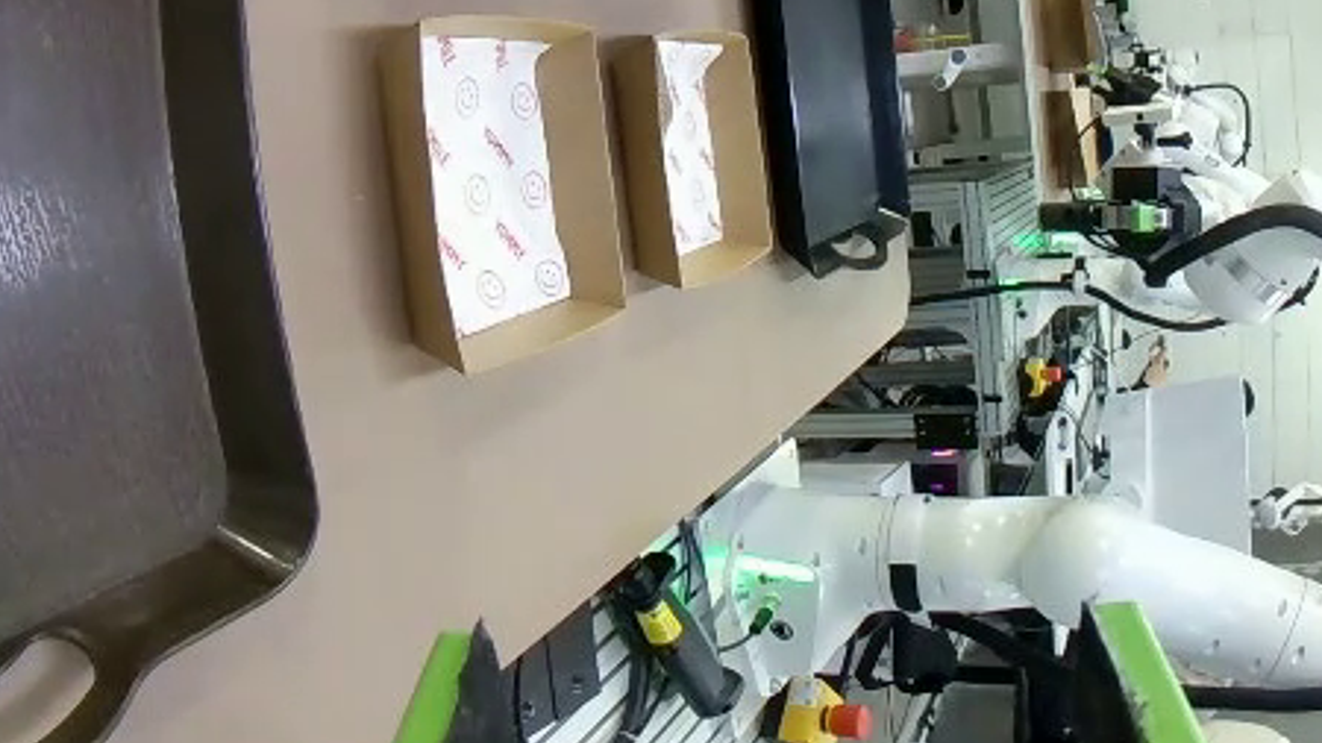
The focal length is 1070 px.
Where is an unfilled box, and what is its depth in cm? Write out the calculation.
Location: (500, 92)
Opposite edges: (483, 18), (524, 357)
Span in pixels = sqrt((524 - 483)^2 + (357 - 18)^2) = 341 px
True span ≈ 15.4 cm
Distance = focal length * true span / span in pixels = 1070 * 15.4 / 341 = 48.3 cm
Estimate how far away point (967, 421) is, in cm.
273.7
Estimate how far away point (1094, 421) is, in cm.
308.9
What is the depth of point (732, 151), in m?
0.726
